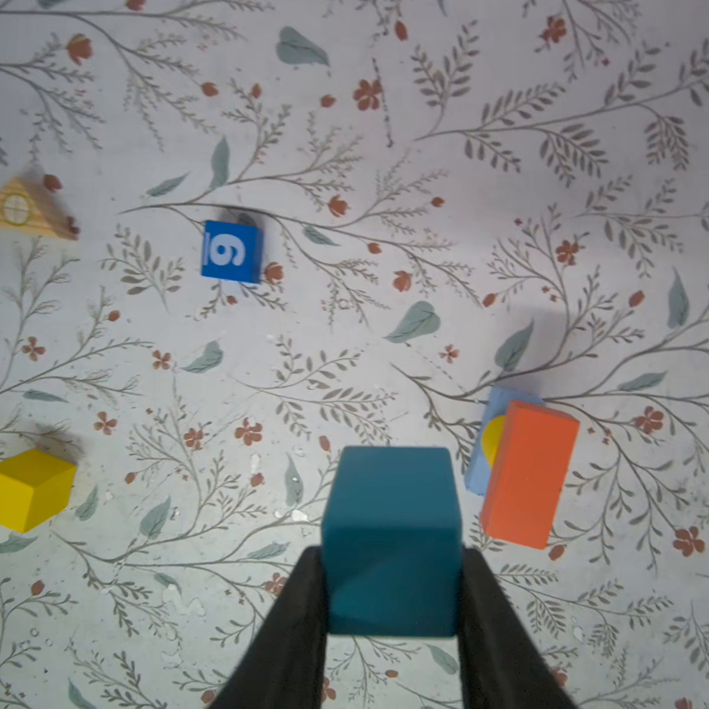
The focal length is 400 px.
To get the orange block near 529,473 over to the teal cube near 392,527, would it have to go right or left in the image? Left
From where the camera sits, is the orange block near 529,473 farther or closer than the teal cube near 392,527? Farther
